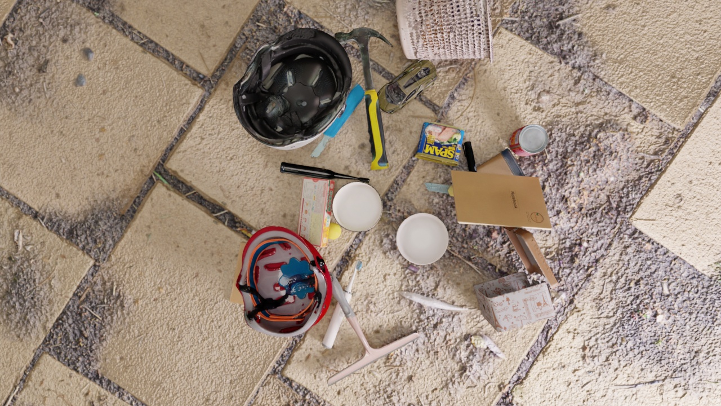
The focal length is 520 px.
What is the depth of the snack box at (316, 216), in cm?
120.7
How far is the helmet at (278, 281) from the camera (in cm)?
116.2
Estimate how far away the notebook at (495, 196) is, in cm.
114.0
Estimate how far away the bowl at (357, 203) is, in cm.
120.3
